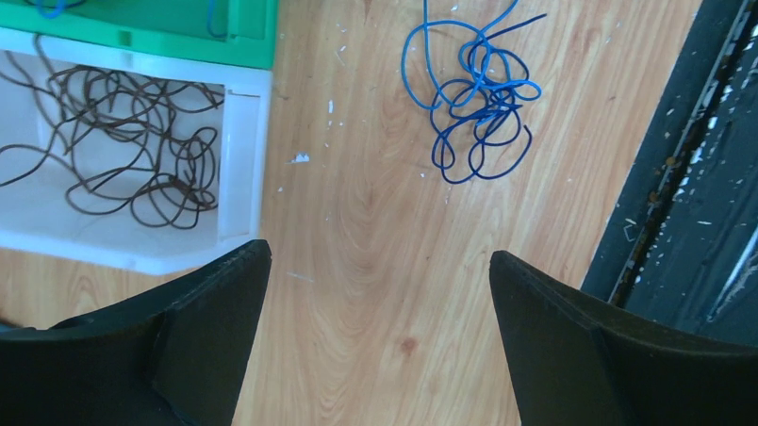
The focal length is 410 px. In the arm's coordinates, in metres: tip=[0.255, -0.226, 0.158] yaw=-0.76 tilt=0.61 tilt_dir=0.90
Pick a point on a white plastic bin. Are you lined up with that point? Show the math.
White plastic bin: at (27, 221)
Where the gripper would land if lowered vertically: (395, 175)
Gap right in the image ~ -0.217 m
Gap up in the image ~ -0.019 m
Image right, in the arm's axes = (cos(yaw), sin(yaw)) = (cos(-0.76), sin(-0.76)) = (0.725, -0.689)
Image up, in the arm's axes = (-sin(yaw), cos(yaw)) = (0.689, 0.725)
Move = gap right * image right + gap up * image up = -0.217 * (0.725, -0.689) + (-0.019) * (0.689, 0.725) = (-0.170, 0.136) m
New position = tip + move = (0.255, -0.226) + (-0.170, 0.136) = (0.085, -0.090) m
Distance to move = sqrt((-0.170)**2 + 0.136**2) = 0.218 m
Lined up (within 0.02 m)? 0.218 >= 0.02, so no
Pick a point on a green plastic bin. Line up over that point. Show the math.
Green plastic bin: at (152, 11)
Where the gripper would land if lowered vertically: (395, 175)
Gap right in the image ~ -0.157 m
Gap up in the image ~ 0.106 m
Image right, in the arm's axes = (cos(yaw), sin(yaw)) = (cos(-0.76), sin(-0.76)) = (0.725, -0.689)
Image up, in the arm's axes = (-sin(yaw), cos(yaw)) = (0.689, 0.725)
Move = gap right * image right + gap up * image up = -0.157 * (0.725, -0.689) + 0.106 * (0.689, 0.725) = (-0.041, 0.185) m
New position = tip + move = (0.255, -0.226) + (-0.041, 0.185) = (0.214, -0.041) m
Distance to move = sqrt((-0.041)**2 + 0.185**2) = 0.189 m
Already lined up (within 0.02 m)? 0.189 >= 0.02, so no
